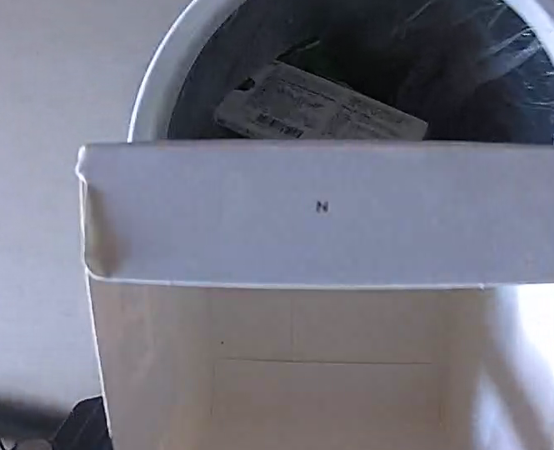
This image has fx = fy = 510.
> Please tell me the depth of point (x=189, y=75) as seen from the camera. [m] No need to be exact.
I'd say 0.23 metres.
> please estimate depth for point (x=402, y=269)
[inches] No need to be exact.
3 inches from the camera.
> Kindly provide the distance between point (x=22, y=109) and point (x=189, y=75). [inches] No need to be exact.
Around 13 inches.
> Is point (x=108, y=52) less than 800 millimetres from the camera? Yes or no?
yes
